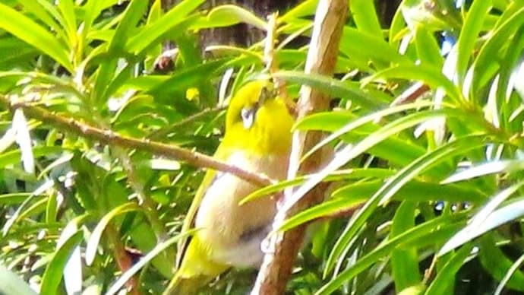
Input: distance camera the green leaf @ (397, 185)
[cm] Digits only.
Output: 58
